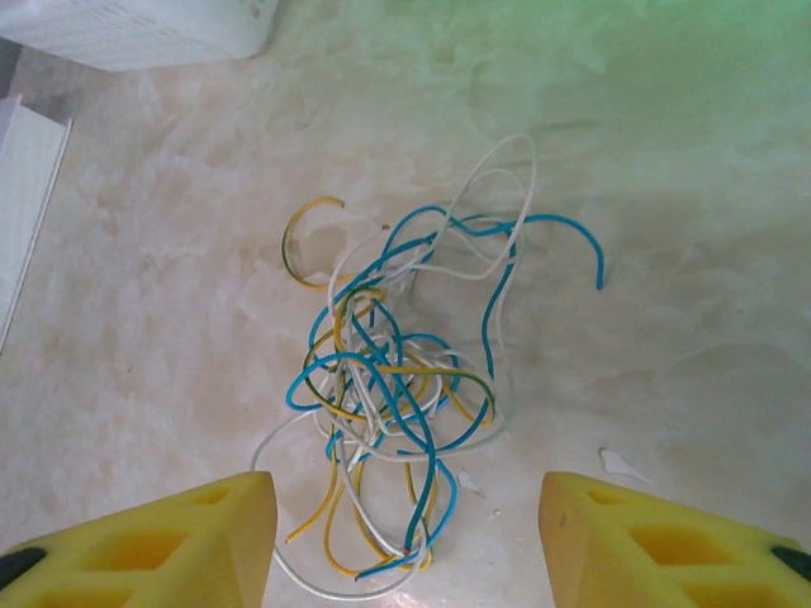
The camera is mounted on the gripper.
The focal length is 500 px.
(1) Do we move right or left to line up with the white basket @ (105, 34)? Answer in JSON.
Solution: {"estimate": "left"}
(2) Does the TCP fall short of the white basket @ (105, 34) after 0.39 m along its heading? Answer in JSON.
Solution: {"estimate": false}
